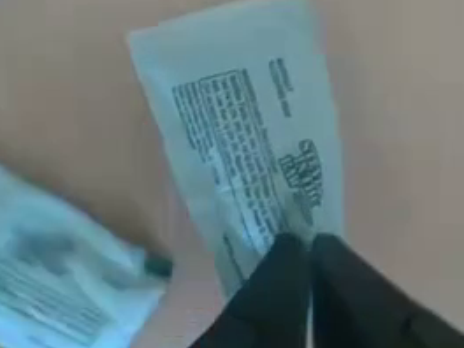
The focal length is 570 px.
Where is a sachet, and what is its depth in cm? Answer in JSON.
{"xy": [269, 217], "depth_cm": 11.4}
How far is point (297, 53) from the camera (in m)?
0.112
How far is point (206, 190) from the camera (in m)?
0.113
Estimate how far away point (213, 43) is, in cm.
10.9
